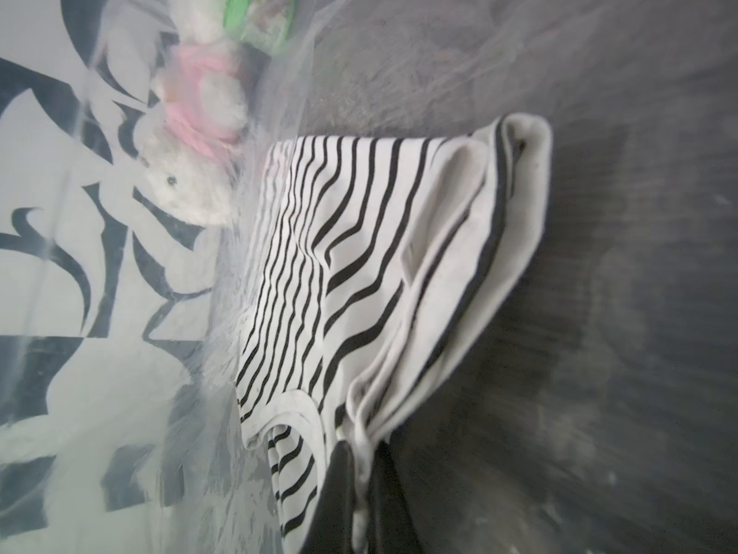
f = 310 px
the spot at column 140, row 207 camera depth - 0.482 m
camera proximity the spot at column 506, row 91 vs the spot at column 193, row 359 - the spot at column 506, row 91
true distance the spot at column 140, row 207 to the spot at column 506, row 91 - 0.550 m
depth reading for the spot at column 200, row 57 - 0.335 m
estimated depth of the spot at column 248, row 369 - 0.285 m
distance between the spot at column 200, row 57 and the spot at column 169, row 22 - 0.213 m
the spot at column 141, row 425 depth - 0.504 m
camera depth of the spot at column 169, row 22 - 0.460 m
